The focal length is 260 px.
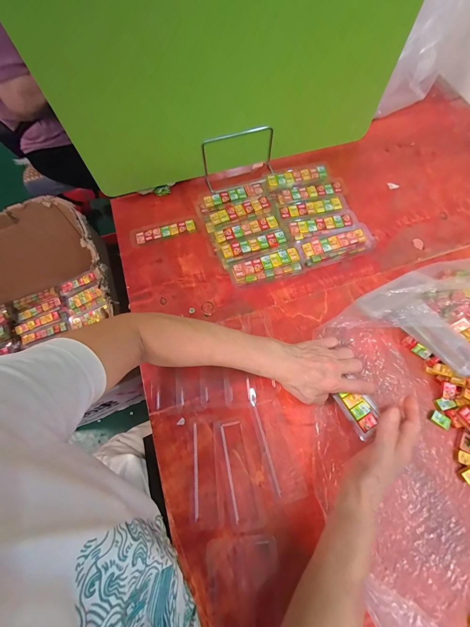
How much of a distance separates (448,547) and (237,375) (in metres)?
0.353

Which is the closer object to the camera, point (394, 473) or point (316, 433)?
point (394, 473)

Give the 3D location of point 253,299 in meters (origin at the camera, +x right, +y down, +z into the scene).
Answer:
(0.034, -0.026, 0.483)

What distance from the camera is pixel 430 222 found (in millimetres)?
541

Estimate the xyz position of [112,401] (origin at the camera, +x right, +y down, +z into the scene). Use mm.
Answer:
(-414, 296, 892)

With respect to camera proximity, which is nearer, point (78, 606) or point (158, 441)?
point (78, 606)

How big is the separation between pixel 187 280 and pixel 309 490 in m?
0.388

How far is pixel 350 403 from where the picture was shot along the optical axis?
38.0cm

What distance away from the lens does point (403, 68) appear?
0.582m

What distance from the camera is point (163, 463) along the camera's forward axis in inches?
15.21

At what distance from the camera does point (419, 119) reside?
650 millimetres

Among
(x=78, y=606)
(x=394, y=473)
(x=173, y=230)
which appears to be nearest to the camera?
(x=78, y=606)

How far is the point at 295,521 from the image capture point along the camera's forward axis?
35.3 cm

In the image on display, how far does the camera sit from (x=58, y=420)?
23.0 cm

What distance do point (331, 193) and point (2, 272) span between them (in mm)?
884

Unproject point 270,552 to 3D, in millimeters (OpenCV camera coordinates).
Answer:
(46, 309, 342)

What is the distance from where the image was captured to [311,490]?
36.7 cm

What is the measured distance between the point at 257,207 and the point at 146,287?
26.7 cm

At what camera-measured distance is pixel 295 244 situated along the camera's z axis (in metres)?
0.485

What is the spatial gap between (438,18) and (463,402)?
0.760 m

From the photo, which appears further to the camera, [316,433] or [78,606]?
[316,433]

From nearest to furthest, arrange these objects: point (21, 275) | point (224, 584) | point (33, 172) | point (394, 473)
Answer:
1. point (394, 473)
2. point (224, 584)
3. point (21, 275)
4. point (33, 172)

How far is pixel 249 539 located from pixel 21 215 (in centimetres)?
83.0
